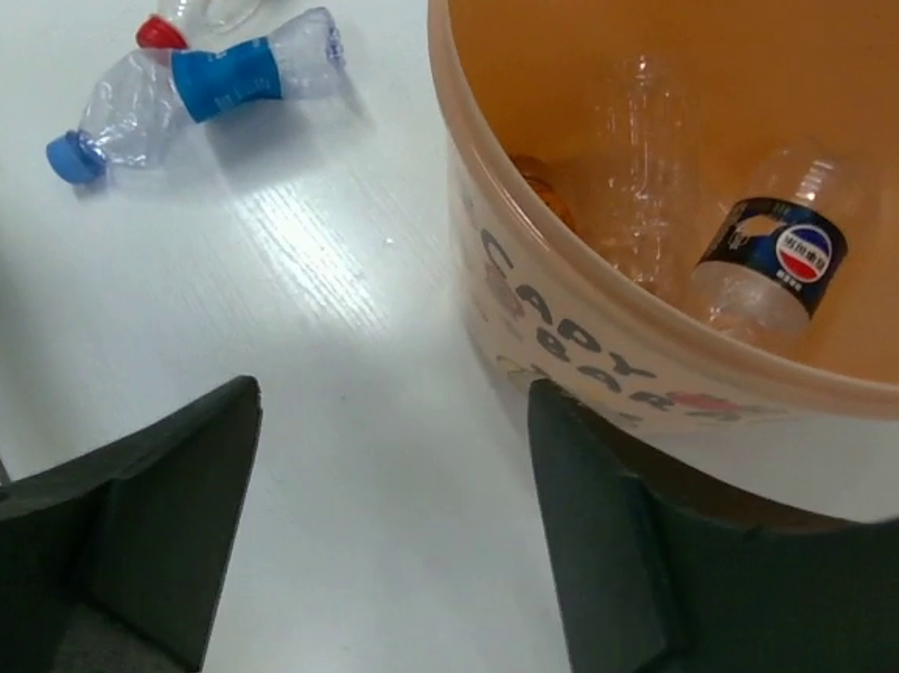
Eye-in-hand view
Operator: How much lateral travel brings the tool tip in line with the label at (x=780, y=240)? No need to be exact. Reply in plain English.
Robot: Around 175 mm to the right.
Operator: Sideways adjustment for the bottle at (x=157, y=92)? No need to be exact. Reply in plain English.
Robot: About 159 mm to the left, I think.
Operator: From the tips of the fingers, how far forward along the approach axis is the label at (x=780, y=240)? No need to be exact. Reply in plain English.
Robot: The label at (x=780, y=240) is 128 mm ahead.
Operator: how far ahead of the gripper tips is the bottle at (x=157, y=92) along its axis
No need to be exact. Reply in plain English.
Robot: Roughly 273 mm ahead of the tips.
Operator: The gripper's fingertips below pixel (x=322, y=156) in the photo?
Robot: Yes.
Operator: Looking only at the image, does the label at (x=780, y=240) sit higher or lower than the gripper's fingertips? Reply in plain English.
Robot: In the image, the label at (x=780, y=240) appears higher than the gripper's fingertips.
